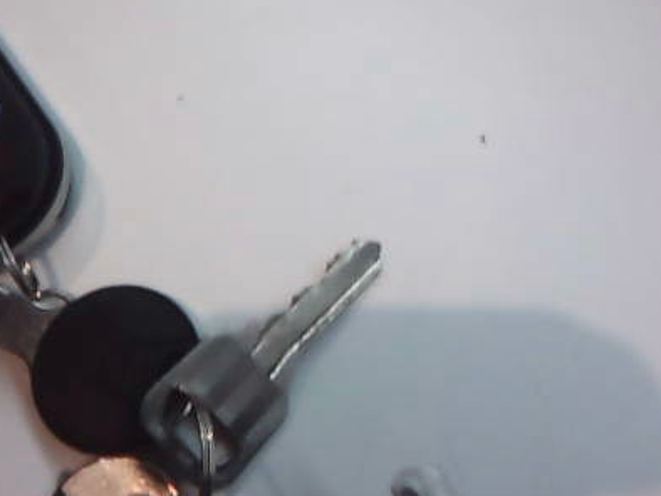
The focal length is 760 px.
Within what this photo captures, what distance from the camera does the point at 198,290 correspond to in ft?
0.450

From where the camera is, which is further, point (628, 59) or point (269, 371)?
point (628, 59)

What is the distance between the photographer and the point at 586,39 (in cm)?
15.0

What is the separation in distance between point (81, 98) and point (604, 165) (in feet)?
0.334

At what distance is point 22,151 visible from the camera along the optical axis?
0.132 m

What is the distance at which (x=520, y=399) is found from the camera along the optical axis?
0.129 metres

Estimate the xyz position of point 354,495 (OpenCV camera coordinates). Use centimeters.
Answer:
(0.4, 3.9, 12.6)

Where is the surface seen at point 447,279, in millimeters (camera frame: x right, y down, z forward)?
(20, 5, 136)

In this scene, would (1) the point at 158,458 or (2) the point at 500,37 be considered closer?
(1) the point at 158,458

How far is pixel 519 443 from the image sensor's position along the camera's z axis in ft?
0.417

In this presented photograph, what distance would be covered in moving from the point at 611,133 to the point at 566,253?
0.025 meters

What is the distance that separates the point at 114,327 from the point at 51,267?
0.085 ft

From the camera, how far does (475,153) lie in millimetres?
144

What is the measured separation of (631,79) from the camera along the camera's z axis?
0.147m

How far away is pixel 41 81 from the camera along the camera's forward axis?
0.153 meters

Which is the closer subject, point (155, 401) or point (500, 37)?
point (155, 401)

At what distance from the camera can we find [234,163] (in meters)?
0.145

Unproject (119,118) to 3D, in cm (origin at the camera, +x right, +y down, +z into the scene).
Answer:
(-4.2, -2.6, 14.9)

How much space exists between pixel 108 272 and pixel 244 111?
4.1 centimetres

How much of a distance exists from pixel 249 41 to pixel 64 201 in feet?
0.163

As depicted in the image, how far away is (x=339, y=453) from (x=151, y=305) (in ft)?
0.128
